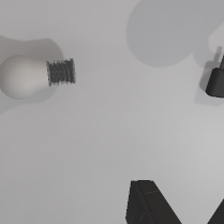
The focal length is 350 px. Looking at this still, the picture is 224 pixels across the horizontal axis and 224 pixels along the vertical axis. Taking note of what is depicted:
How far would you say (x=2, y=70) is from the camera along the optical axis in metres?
0.31

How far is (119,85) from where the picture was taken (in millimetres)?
376

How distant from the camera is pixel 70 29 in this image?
34.4 cm

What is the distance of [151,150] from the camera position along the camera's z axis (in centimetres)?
41.4

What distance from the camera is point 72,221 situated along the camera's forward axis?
0.43m

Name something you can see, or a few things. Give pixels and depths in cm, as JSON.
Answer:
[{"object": "bulb", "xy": [32, 75], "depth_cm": 31.4}]

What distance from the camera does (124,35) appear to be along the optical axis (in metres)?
0.36
